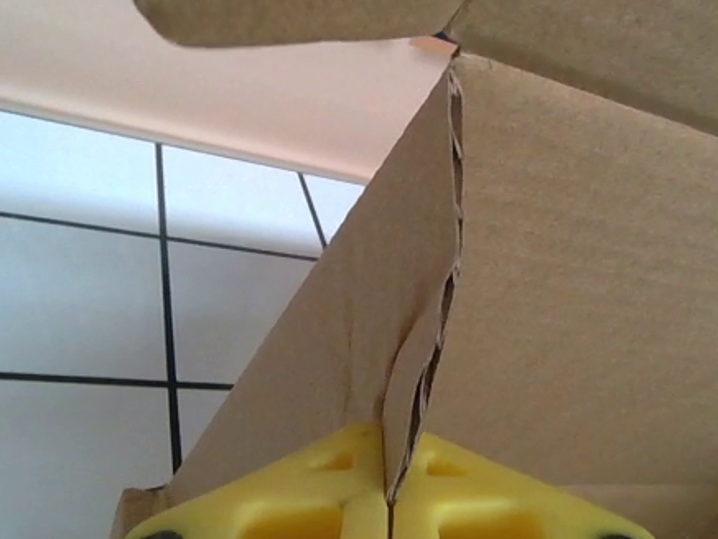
How far away does the spot at pixel column 94, row 330 sit from the point where this was shot (inches)? Answer: 11.5
Estimate the true distance between the spot at pixel column 422, row 447 and the spot at pixel column 32, row 394. In inches, please. Answer: 8.6
Depth check: is the spot at pixel column 422, row 447 in front of the spot at pixel column 157, row 124 from the camera's point of view? (Y/N) Answer: Y
distance camera the spot at pixel column 415, row 78
In inches, please. Answer: 19.2
Where along the depth axis is the spot at pixel column 9, row 409, counting from the camera (inches)? Answer: 9.8
Estimate the camera's range to the spot at pixel column 32, row 394. In inches, please. Answer: 10.1
The spot at pixel column 114, row 510 from the spot at pixel column 157, row 124, distance (inches)? Answer: 11.4
